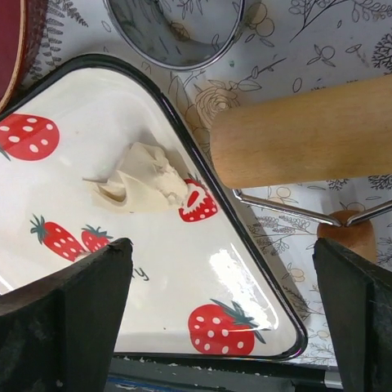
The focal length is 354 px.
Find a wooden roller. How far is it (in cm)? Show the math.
Pixel: (327, 126)
Edge pixels: (322, 89), (335, 179)
Size in pixels = √((335 − 322)² + (179 − 89)²) = 91 px
Real size ≈ 3.7 cm
Depth = focal length × real size ÷ size in pixels = 354 × 3.7 ÷ 91 = 14.4 cm
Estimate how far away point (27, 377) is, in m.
0.071
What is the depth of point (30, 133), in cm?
24.8
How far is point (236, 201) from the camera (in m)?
0.222
